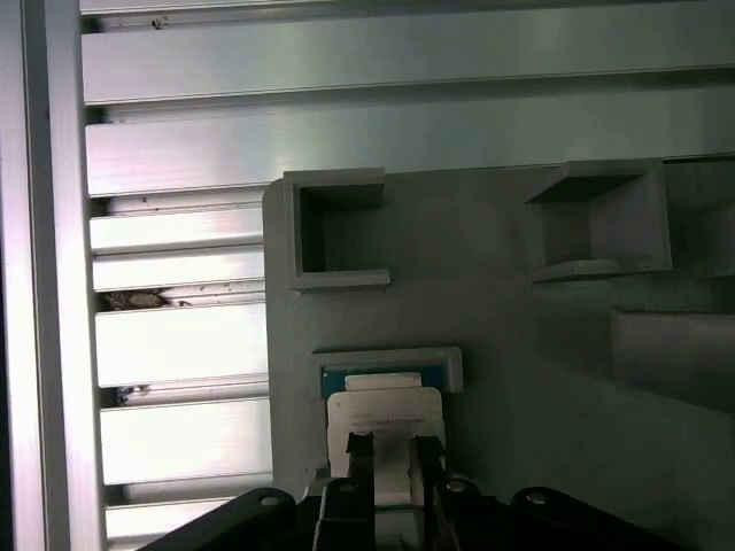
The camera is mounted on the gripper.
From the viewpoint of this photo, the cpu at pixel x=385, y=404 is 16.7 cm away.
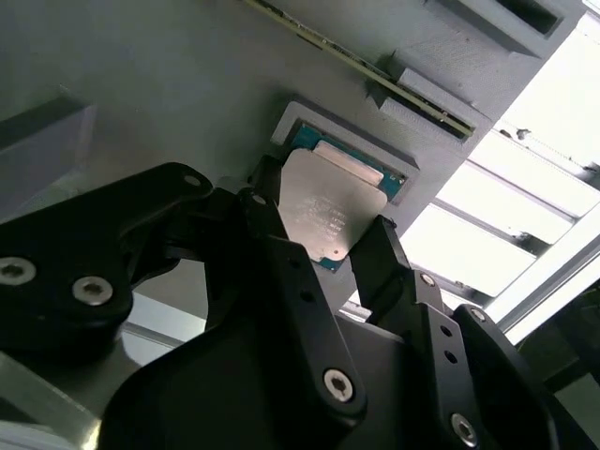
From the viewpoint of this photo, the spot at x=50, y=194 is 17.1 cm away.
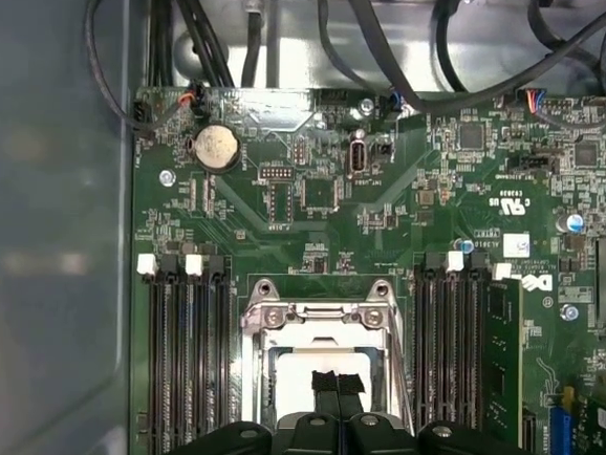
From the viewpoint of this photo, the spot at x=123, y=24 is 19.2 cm away.
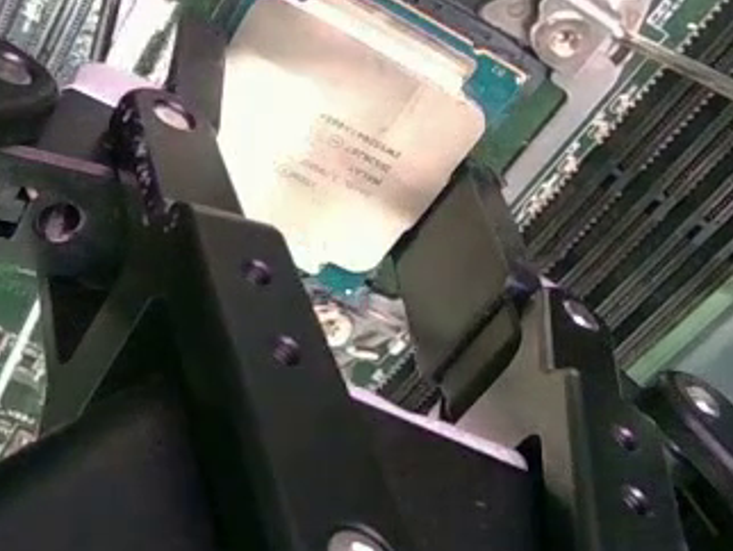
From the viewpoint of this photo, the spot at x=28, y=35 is 14.2 cm away.
